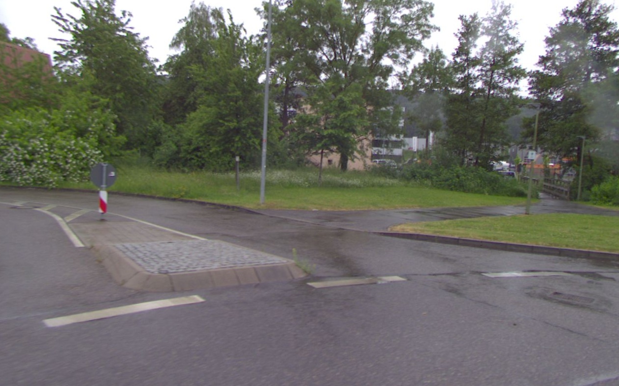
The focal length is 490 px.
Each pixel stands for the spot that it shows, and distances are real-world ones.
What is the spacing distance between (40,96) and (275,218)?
19602 millimetres

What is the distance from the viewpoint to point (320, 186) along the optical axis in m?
25.3

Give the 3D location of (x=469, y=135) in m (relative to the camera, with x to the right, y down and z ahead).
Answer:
(11.57, -4.00, 35.68)

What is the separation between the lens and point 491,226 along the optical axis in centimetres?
1311

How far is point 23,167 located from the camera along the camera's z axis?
2011cm

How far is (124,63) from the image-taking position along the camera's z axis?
99.1 feet

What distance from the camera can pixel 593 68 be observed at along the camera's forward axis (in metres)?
39.0

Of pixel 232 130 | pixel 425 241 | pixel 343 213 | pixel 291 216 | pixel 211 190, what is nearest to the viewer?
pixel 425 241

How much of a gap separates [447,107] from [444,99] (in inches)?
26.6

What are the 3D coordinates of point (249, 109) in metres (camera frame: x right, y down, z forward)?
(-2.60, -3.49, 20.92)

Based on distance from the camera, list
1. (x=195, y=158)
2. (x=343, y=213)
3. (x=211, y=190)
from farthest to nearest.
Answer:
1. (x=195, y=158)
2. (x=211, y=190)
3. (x=343, y=213)

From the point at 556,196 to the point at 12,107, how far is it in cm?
3287

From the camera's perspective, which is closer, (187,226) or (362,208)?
(187,226)

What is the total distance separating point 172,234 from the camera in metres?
9.61

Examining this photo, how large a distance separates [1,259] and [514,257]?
27.6 ft

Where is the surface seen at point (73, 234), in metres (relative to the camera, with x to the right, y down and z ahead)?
(-4.52, 0.76, 9.23)

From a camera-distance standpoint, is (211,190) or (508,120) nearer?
(211,190)

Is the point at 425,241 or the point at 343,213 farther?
the point at 343,213

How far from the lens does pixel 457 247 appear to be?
10.3 metres

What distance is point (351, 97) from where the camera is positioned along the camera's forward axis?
2852cm

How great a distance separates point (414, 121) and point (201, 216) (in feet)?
109

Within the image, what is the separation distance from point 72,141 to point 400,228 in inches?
602

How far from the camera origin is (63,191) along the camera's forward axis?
62.2ft
